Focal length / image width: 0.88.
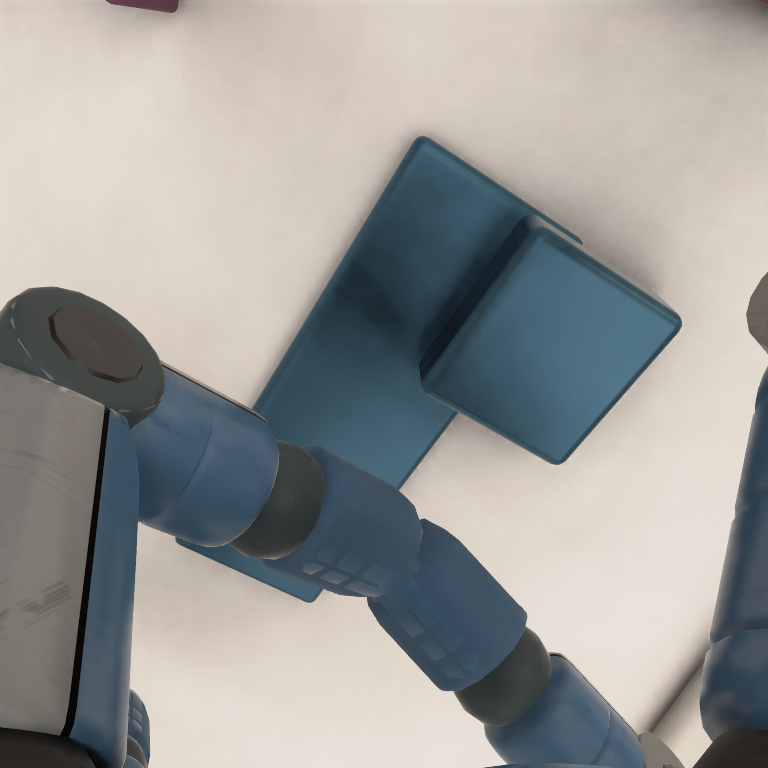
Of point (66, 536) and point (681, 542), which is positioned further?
point (681, 542)

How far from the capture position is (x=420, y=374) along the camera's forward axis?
162 mm

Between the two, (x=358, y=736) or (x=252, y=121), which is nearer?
(x=252, y=121)

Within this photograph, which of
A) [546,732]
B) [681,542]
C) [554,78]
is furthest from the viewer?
[681,542]

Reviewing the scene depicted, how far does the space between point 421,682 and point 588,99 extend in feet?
0.594

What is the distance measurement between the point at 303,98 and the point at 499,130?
4.3 centimetres

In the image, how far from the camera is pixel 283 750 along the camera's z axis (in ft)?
0.788

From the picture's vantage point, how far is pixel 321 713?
0.231m

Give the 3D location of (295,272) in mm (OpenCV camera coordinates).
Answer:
(-21, -27, 162)

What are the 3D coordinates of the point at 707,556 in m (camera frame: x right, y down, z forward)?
(0.095, 0.051, 0.200)

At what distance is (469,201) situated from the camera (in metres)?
0.149

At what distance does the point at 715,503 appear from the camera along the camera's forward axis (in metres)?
0.191

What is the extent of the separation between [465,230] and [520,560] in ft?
0.335

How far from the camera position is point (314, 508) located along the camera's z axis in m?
0.104

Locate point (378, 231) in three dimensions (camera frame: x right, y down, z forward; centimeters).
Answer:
(-0.1, -3.4, 15.2)

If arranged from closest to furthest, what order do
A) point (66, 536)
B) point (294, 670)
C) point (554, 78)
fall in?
point (66, 536) → point (554, 78) → point (294, 670)

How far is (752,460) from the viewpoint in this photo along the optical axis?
0.066 m

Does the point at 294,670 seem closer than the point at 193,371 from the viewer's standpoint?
No

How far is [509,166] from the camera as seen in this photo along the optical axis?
0.151 metres

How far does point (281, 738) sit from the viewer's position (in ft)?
0.778

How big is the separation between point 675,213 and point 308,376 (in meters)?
0.094

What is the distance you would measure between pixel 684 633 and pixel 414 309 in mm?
141
